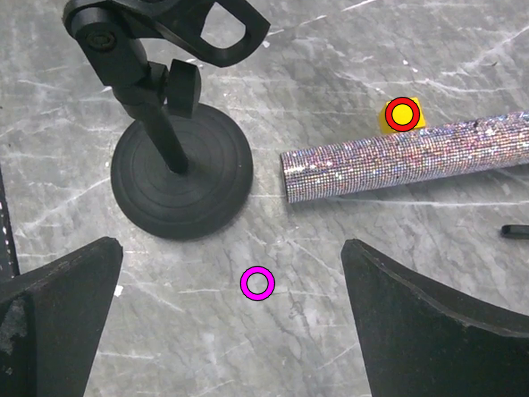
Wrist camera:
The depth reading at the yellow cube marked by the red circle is 30.3 cm.
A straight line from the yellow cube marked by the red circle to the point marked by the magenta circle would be 17.0 cm long.
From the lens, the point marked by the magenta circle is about 29.6 cm away.
